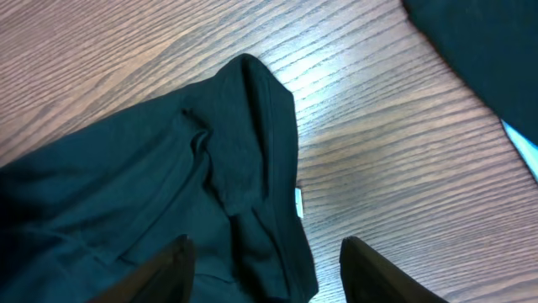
axial distance tip to the dark fabric near (x=178, y=168): 0.140 m
fingertip distance (the small white tag near (x=298, y=189)): 0.142 m
